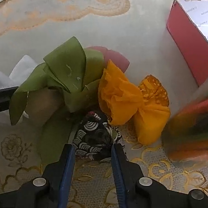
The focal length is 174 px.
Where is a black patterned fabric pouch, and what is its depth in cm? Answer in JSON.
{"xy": [95, 133], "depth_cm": 11.7}
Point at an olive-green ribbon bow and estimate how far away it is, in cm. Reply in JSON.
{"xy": [63, 82], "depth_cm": 11.0}
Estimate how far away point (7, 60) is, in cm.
19.1
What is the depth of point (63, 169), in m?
0.091
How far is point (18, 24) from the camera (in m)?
0.219
